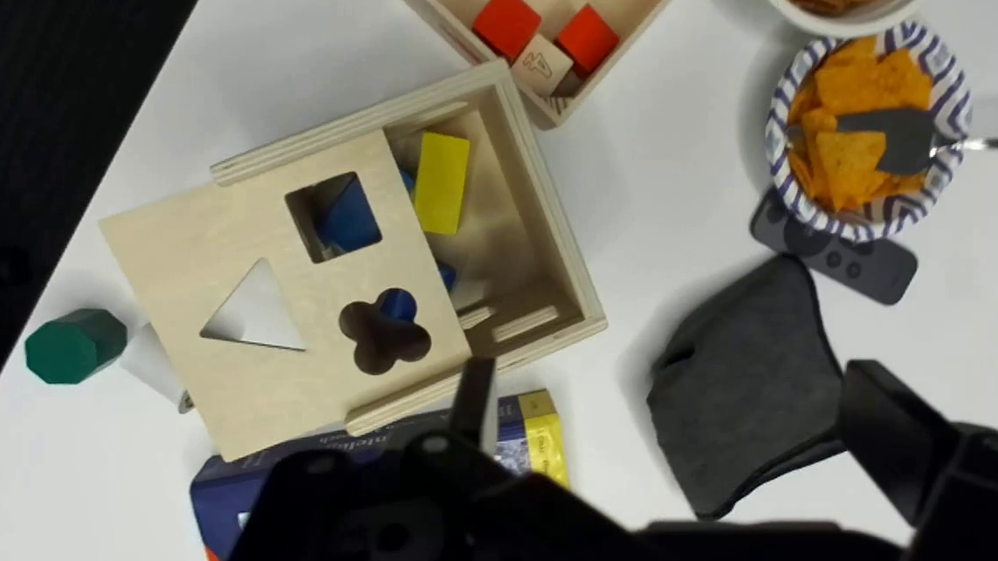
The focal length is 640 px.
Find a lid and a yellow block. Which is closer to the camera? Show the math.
Lid: at (321, 283), depth: about 30.8 cm
Yellow block: at (440, 182), depth: about 39.2 cm
Comparison: 30.8 < 39.2
Closer to the camera: lid
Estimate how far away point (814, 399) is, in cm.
48.9
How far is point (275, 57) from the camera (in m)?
0.403
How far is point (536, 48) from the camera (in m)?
0.395
